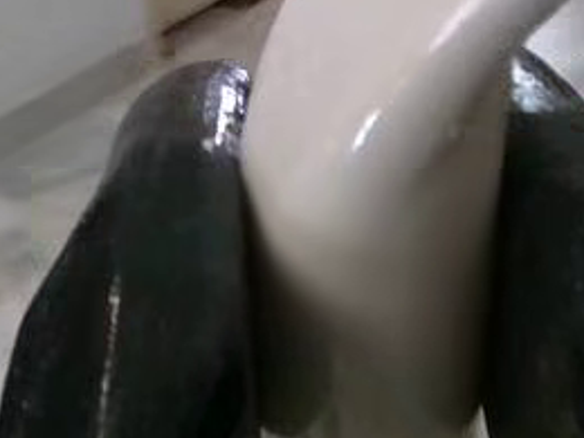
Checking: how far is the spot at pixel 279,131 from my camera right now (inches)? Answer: 2.6
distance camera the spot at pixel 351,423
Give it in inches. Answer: 3.0
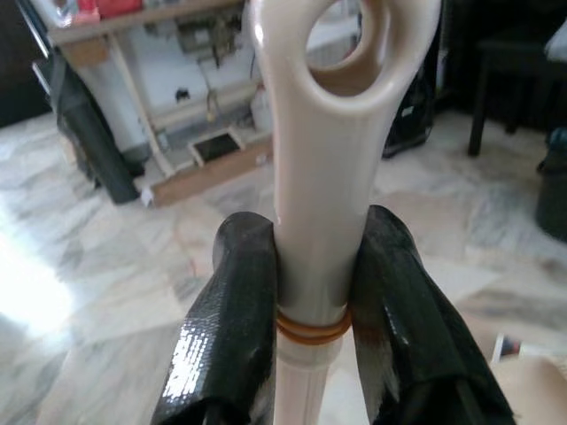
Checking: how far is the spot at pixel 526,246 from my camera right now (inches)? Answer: 42.0
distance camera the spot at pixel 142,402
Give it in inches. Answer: 34.6
